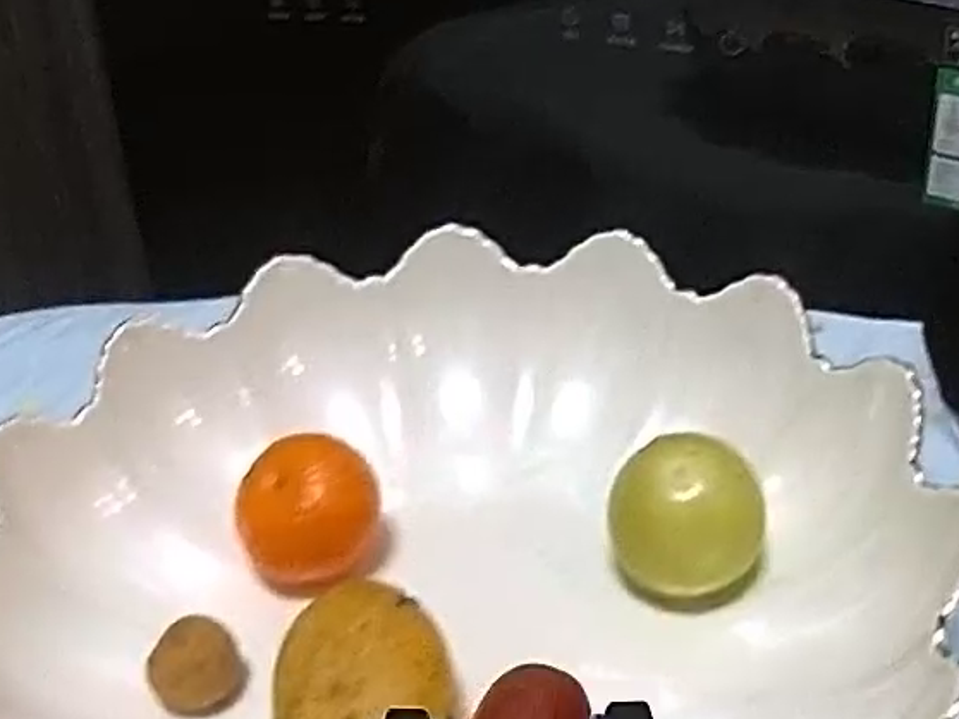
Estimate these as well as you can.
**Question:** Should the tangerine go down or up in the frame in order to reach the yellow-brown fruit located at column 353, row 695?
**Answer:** down

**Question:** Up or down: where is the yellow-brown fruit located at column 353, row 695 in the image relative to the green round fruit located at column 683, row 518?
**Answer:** down

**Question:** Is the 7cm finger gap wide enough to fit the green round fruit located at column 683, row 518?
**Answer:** yes

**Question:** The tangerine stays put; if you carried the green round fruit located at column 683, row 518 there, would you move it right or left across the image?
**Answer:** left

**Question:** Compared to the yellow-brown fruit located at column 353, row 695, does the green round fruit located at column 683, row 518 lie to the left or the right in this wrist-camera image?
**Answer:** right

